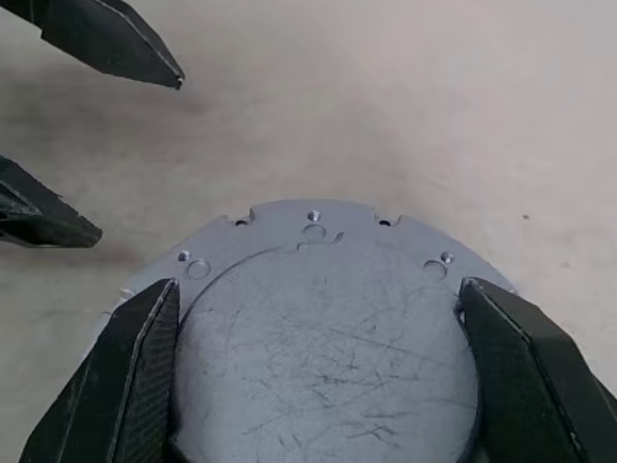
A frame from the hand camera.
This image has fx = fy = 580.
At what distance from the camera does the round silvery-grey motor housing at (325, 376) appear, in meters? 0.095 meters
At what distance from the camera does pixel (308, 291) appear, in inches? 4.1 inches
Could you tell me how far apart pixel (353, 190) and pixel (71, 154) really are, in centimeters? 9.1 centimeters
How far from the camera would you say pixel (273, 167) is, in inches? 7.2 inches
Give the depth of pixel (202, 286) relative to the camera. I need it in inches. 4.2 inches
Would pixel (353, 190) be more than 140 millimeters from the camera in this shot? yep
